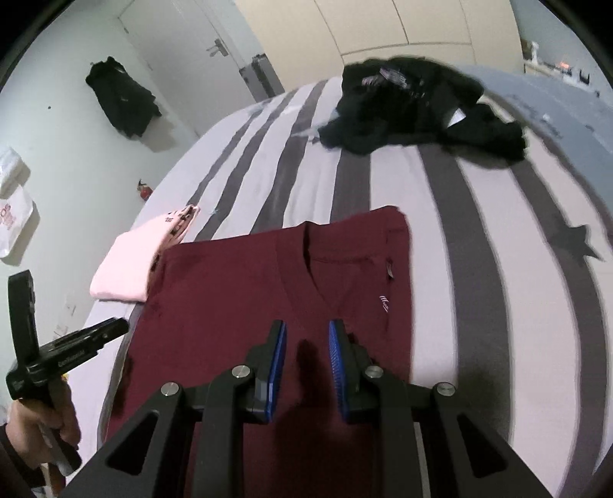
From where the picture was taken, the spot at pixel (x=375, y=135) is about 26.6 cm away.
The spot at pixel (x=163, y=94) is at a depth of 147.3 cm.
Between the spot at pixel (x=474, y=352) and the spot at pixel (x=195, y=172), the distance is 59.9 cm.
